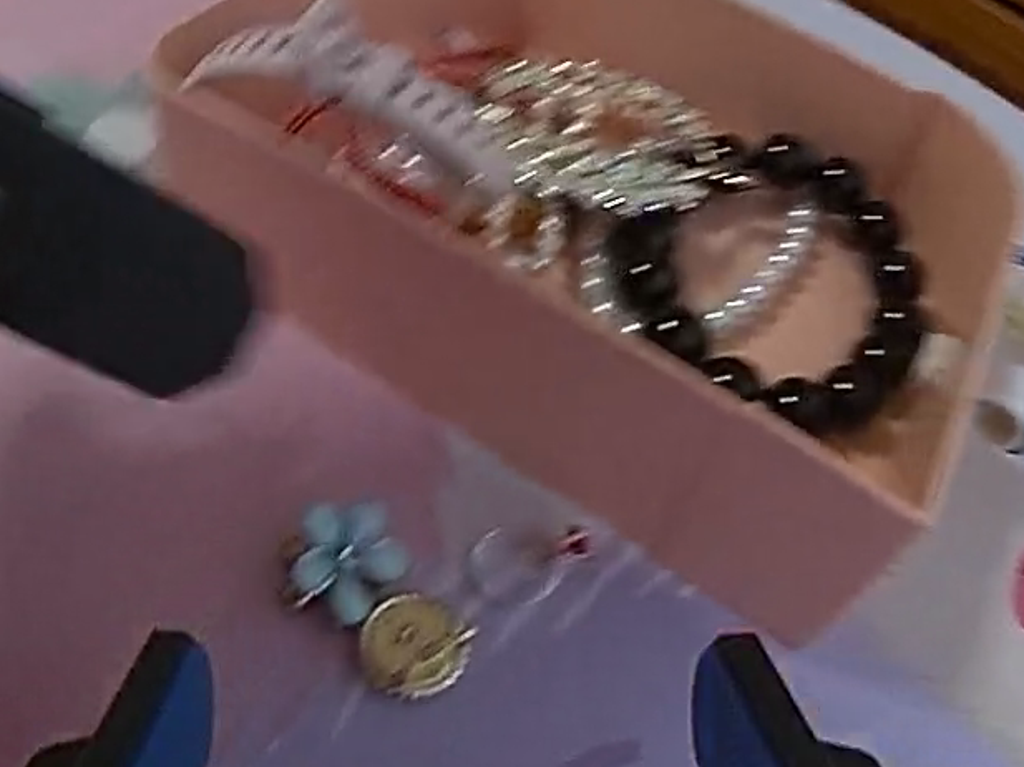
**The round gold pendant: how wide? Answer in centimeters. Leave out the unit.**
1.9

**camera to the pink tray distance pls
Answer in centimeters. Leave out the unit.**
16.6

